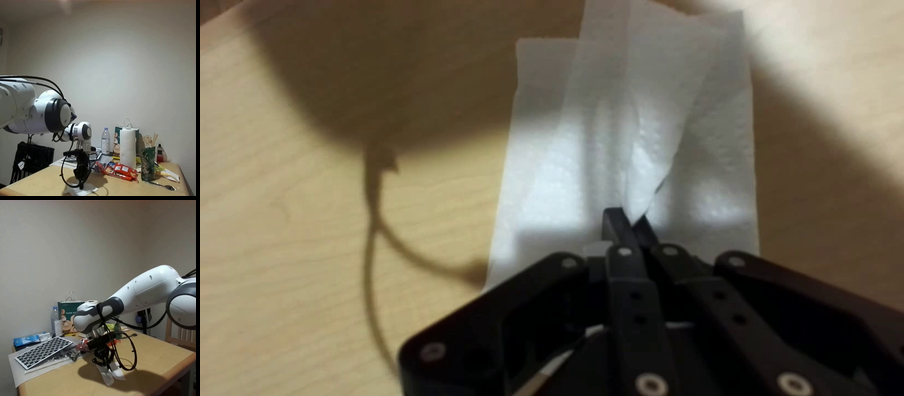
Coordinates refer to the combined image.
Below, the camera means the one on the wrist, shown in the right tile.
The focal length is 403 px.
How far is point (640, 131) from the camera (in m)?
0.165
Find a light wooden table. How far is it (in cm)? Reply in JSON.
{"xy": [437, 187], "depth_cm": 20.0}
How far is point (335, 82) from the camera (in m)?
0.212
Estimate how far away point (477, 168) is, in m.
0.193
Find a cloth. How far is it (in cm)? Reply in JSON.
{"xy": [552, 176], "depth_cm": 18.1}
